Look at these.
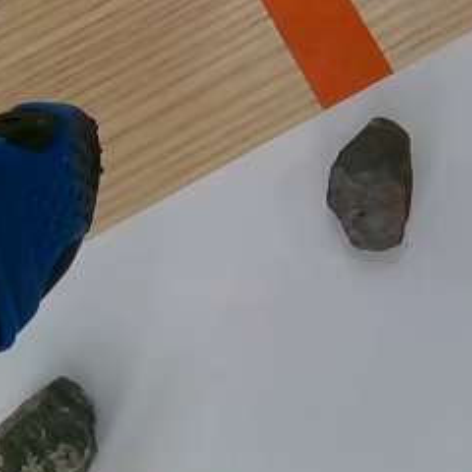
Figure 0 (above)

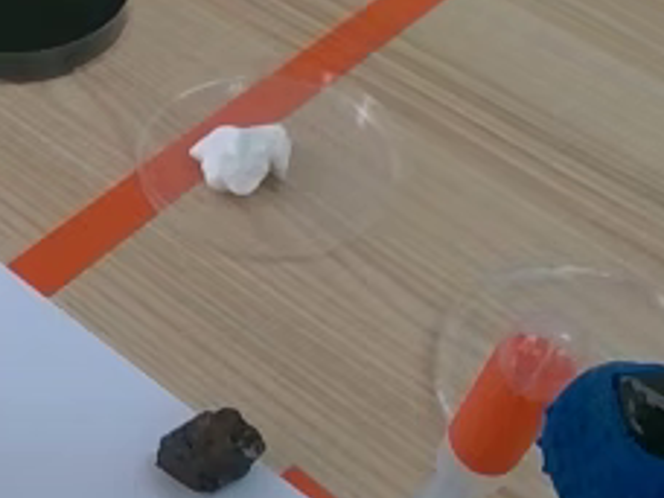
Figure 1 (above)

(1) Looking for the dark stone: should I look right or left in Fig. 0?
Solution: right
